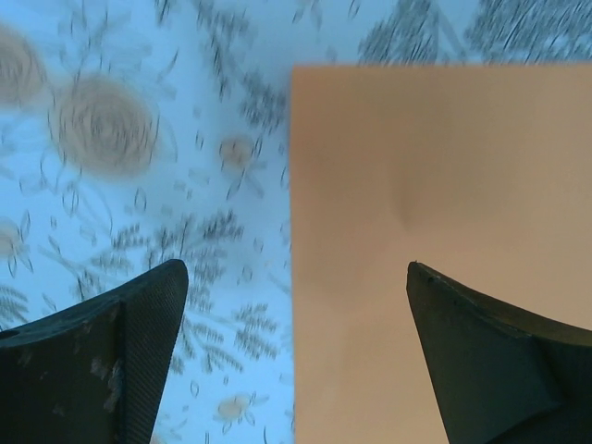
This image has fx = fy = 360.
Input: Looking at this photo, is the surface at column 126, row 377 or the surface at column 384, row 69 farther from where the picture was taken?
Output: The surface at column 384, row 69.
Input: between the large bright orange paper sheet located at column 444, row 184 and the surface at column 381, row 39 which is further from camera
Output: The large bright orange paper sheet located at column 444, row 184.
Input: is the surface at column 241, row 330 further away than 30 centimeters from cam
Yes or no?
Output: No.
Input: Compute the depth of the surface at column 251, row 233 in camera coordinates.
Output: 16.4 centimeters.
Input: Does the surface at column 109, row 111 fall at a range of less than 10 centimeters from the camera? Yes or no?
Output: No.
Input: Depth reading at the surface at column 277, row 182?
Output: 15.6 centimeters.
